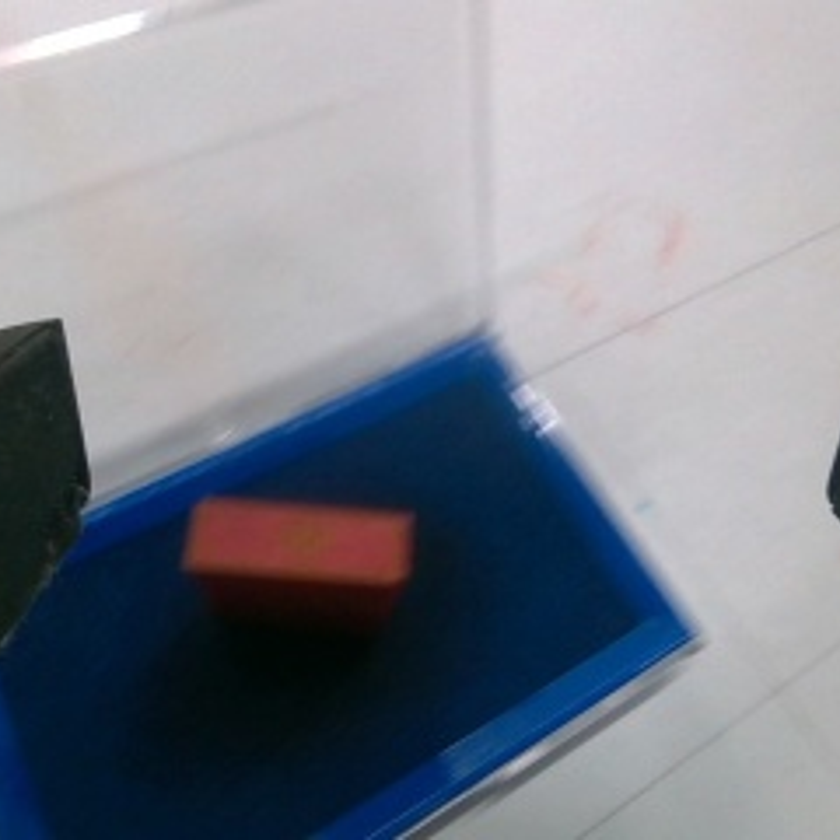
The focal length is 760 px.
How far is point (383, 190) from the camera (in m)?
0.220
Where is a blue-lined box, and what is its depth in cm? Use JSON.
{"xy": [572, 698], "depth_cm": 14.8}
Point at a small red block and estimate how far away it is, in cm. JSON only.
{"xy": [302, 558], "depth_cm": 11.6}
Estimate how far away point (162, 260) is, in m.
0.202
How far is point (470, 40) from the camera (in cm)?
25.3
